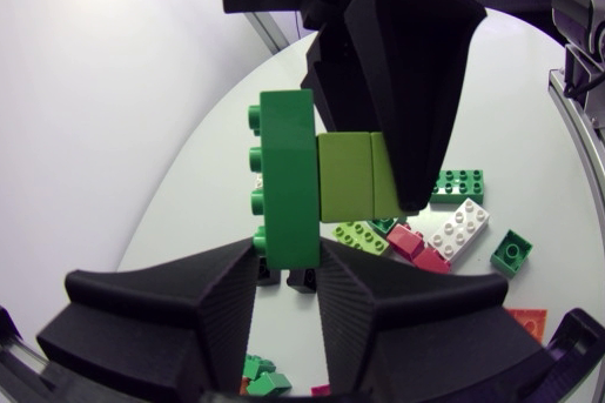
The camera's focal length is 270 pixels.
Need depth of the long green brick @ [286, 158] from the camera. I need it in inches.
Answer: About 3.9 inches.
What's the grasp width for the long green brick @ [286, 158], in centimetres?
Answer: About 2.0 centimetres.
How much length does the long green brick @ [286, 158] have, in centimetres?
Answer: About 7.1 centimetres.
